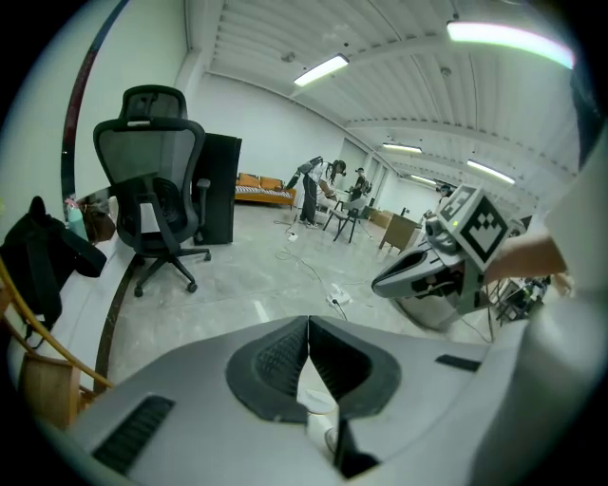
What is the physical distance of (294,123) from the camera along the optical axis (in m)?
2.976

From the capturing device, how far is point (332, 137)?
3636mm

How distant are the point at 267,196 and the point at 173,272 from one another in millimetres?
2552

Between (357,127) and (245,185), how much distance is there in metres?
3.402

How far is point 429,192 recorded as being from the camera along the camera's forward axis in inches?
177.84

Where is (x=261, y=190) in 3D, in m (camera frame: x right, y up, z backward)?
(-0.972, 1.240, -3.030)

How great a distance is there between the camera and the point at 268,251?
63.03 inches

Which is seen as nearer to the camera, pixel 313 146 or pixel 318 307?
pixel 318 307

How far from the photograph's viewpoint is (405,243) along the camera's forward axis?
2.247 metres

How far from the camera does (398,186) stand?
5.481 metres

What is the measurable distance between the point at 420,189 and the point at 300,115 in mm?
5308

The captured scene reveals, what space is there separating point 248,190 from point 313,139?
236.1 centimetres

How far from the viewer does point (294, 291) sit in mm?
1143

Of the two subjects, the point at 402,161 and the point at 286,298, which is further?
the point at 402,161

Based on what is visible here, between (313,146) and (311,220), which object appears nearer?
(311,220)

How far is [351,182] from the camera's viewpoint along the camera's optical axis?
4.865 meters

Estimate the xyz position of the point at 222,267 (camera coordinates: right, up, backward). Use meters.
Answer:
(-0.723, -0.192, -1.154)

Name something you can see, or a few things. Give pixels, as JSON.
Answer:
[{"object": "office chair", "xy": [153, 180]}]
